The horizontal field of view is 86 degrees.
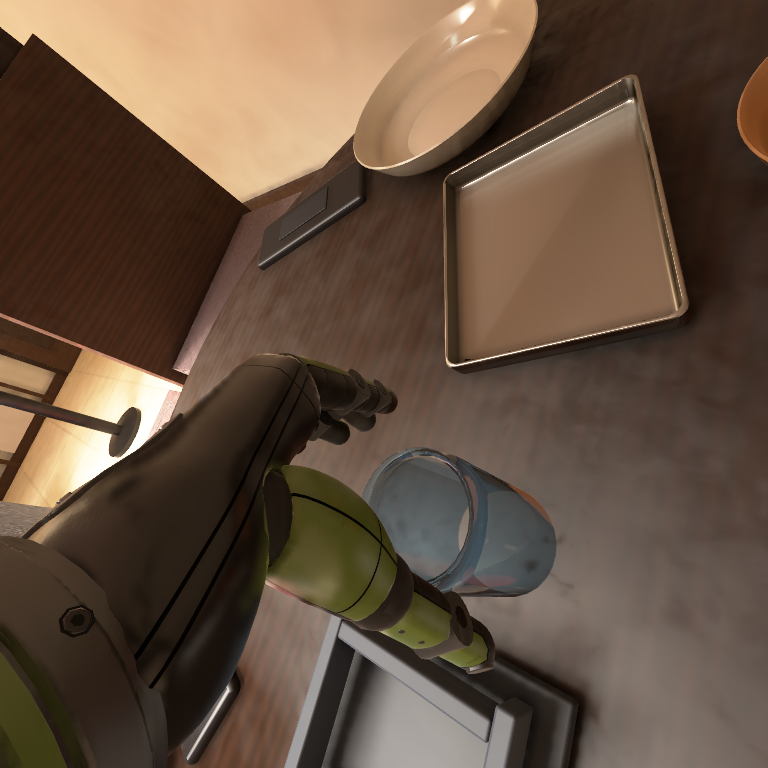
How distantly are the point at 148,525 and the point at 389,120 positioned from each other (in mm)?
684

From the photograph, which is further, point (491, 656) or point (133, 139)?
point (133, 139)

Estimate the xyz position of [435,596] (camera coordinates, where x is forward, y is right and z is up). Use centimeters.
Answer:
(13.0, 1.6, -6.7)

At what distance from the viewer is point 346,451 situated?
1.411 ft

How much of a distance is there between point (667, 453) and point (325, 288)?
17.59 inches

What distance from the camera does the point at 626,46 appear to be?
0.407 m

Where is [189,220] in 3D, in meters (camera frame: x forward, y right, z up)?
(1.105, -0.526, 0.442)

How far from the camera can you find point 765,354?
0.248m

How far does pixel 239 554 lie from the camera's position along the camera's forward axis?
0.250 feet

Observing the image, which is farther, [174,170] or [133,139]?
[174,170]

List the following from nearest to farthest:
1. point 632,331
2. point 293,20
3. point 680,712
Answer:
point 680,712 < point 632,331 < point 293,20

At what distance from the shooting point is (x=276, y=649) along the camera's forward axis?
388 millimetres

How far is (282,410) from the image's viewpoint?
113mm

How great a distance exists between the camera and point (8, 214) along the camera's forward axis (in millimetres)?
840

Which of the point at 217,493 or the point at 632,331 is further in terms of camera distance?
the point at 632,331

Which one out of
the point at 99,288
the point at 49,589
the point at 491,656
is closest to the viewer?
the point at 49,589

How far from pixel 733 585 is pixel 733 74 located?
0.384 m

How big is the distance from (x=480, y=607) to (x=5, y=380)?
552.9cm

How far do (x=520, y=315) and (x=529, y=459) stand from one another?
127 mm

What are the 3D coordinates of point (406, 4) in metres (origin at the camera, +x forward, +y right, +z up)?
(1.420, 0.078, 1.319)

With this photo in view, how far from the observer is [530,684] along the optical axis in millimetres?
246

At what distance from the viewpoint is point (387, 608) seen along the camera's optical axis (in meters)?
0.112

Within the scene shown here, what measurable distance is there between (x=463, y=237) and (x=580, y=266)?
13.1cm
